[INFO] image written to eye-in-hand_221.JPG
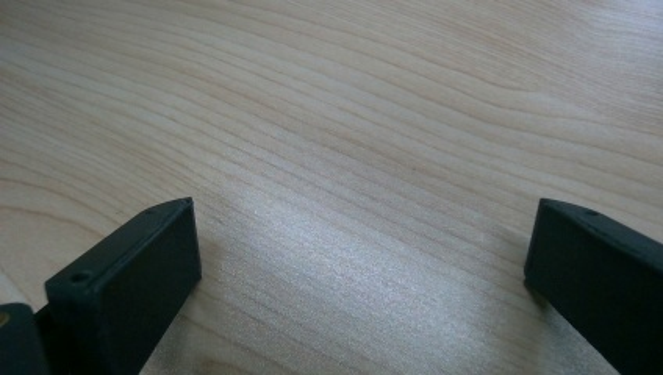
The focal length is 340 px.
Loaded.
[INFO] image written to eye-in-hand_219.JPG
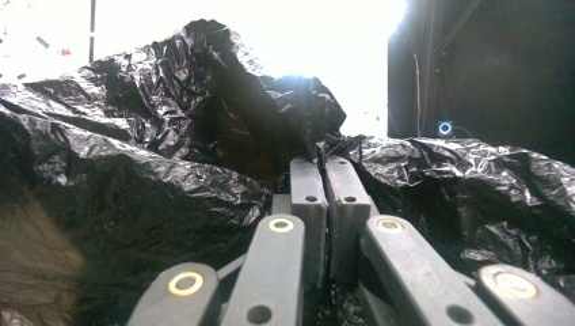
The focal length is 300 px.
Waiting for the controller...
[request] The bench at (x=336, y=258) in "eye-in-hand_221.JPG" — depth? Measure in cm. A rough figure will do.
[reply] Around 10 centimeters.
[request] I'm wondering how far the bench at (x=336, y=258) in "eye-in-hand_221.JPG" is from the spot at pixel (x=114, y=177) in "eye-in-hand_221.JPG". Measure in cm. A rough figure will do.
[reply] Around 8 centimeters.
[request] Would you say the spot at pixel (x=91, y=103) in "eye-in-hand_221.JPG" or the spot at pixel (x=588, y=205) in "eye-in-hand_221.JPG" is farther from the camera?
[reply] The spot at pixel (x=91, y=103) in "eye-in-hand_221.JPG".
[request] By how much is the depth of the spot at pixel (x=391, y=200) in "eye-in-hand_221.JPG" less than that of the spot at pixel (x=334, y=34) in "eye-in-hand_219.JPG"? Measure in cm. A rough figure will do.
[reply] 137 centimeters.
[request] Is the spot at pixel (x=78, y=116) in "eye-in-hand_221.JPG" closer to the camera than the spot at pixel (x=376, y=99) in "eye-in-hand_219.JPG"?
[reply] Yes.
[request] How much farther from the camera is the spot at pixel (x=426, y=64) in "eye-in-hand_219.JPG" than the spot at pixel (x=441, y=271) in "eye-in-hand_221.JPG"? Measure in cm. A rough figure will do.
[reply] 141 centimeters.
